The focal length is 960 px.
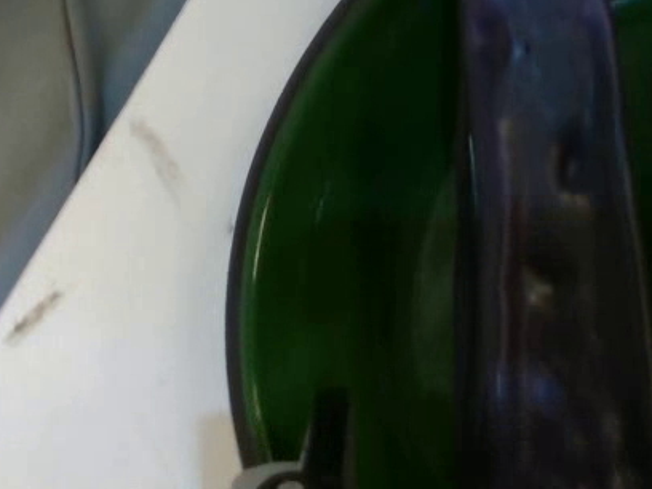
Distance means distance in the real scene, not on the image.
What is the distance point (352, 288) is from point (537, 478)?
0.069 metres

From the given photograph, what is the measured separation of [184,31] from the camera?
27.1cm

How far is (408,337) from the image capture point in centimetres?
23.5

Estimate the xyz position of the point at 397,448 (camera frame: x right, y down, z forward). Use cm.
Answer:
(1.7, 4.9, 23.0)

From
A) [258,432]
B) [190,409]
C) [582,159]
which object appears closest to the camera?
[582,159]

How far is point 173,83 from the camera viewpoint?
269mm

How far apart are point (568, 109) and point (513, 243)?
30 mm

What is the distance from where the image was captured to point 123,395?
0.849ft

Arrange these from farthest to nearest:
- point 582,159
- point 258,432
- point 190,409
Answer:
point 190,409 → point 258,432 → point 582,159

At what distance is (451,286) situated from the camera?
0.773 ft

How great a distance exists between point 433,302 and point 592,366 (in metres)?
0.057

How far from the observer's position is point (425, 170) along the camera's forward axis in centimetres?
23.8

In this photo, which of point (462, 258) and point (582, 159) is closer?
point (582, 159)

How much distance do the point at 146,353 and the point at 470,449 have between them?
9.8 cm

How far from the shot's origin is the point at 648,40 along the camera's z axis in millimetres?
231

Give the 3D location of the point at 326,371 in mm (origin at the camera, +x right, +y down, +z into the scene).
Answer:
(0, 30, 228)

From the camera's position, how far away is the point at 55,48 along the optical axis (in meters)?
0.550

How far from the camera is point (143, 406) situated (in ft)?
0.842

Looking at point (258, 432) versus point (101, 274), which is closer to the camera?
point (258, 432)

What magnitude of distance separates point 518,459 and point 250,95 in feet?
0.414

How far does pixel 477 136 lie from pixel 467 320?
41 millimetres

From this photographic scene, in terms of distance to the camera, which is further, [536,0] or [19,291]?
[19,291]

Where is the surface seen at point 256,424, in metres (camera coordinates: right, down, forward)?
(-0.015, 0.040, 0.214)
